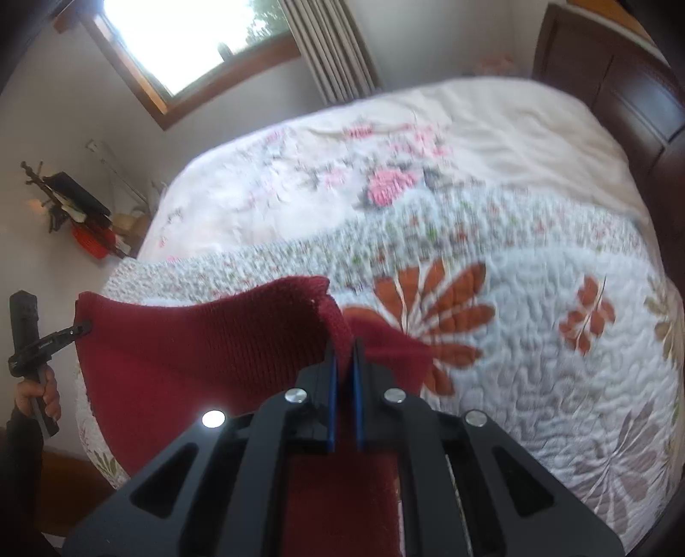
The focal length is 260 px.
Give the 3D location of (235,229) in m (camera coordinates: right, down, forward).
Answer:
(-0.344, -0.168, 0.774)

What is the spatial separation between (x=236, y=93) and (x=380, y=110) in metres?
1.234

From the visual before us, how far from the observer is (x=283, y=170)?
2.653 feet

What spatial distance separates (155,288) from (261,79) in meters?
1.546

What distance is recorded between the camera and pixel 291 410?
0.220 ft

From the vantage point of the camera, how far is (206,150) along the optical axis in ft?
5.676

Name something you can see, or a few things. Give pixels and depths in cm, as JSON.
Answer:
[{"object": "floral quilt", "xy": [534, 342], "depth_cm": 20.2}]

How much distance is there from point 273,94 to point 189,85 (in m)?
0.740

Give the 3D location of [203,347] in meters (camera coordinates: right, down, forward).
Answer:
(-0.096, 0.045, 0.158)

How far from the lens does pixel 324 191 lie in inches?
27.25

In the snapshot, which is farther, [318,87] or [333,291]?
[318,87]

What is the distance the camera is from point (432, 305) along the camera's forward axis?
257 mm

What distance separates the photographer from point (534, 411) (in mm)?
186

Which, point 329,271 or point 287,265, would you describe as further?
point 287,265

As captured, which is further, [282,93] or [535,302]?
[282,93]

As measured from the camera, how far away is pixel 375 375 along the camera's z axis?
0.089 m

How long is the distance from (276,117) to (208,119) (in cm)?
55.1

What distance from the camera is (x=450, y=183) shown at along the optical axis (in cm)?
50.6
